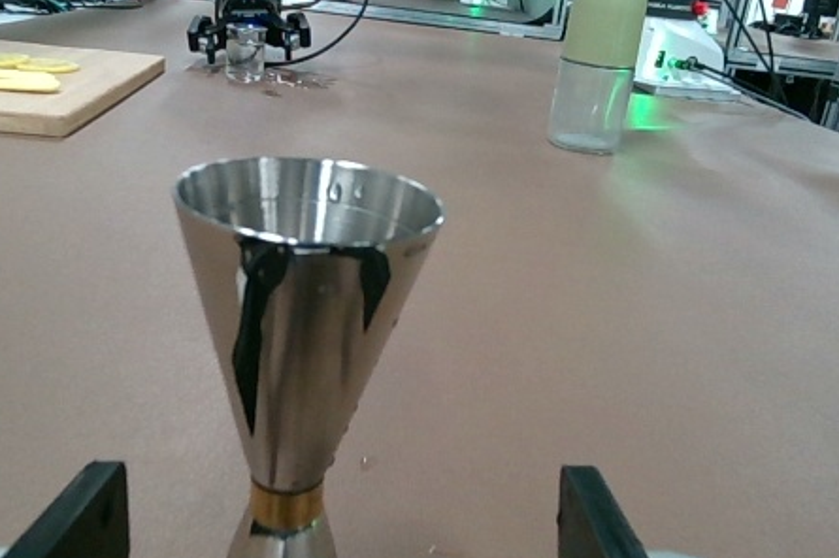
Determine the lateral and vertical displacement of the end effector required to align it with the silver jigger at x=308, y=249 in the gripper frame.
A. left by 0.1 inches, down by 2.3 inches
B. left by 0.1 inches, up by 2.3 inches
B. left by 0.1 inches, up by 2.3 inches
